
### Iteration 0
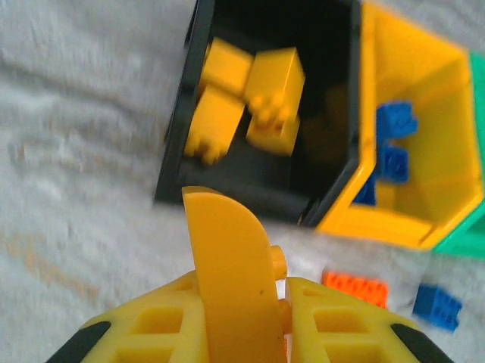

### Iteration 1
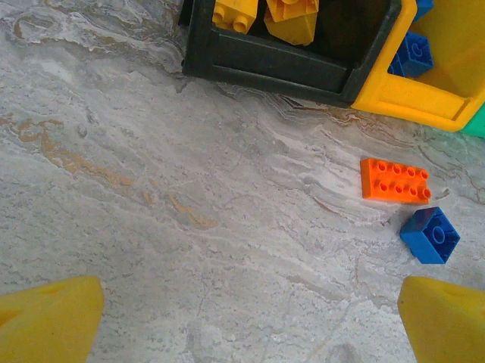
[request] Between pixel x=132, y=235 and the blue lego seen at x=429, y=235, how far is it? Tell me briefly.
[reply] approx 21.1 centimetres
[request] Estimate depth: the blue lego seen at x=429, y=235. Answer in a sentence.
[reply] It's roughly 22.4 centimetres from the lens.
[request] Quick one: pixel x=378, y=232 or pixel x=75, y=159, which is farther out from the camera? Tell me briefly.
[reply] Pixel x=378, y=232.
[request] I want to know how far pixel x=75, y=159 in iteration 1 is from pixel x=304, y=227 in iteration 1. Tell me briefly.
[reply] Close to 14.7 centimetres.
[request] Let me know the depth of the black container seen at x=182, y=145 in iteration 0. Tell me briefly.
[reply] Somewhere near 16.5 centimetres.
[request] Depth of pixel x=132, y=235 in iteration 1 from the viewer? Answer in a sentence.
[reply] It's about 16.2 centimetres away.
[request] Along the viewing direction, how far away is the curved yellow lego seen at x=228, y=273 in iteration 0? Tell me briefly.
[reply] Close to 7.1 centimetres.
